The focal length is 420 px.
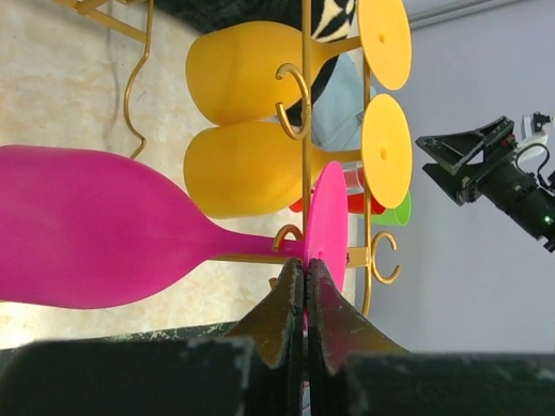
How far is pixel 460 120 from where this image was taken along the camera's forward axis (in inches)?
36.49

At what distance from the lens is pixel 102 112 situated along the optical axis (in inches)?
18.98

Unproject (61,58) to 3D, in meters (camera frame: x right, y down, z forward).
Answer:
(-0.223, -0.155, 0.447)

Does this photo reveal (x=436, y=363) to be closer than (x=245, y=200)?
Yes

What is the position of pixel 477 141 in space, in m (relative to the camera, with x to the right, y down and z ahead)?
(0.264, -0.088, 0.535)

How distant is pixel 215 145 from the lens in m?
0.353

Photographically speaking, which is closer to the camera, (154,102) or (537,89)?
(154,102)

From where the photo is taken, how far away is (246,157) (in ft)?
1.097

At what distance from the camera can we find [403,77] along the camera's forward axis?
0.981 feet

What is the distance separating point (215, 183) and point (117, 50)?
0.261m

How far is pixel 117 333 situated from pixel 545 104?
0.889 metres

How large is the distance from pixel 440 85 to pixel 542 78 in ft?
0.705

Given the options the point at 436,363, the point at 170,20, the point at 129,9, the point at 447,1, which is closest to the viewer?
the point at 436,363

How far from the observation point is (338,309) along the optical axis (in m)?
0.096

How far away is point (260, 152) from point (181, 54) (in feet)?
1.031

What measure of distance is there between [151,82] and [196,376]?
55.2cm

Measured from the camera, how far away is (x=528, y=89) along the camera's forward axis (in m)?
0.850

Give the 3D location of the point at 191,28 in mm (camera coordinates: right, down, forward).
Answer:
(-118, -249, 589)

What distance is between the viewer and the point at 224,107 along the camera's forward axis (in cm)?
35.8

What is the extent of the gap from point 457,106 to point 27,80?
0.841m

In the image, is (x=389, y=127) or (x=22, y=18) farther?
(x=22, y=18)

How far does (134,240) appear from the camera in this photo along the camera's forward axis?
0.152m

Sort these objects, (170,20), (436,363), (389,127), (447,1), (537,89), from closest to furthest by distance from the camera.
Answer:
(436,363) < (389,127) < (170,20) < (537,89) < (447,1)
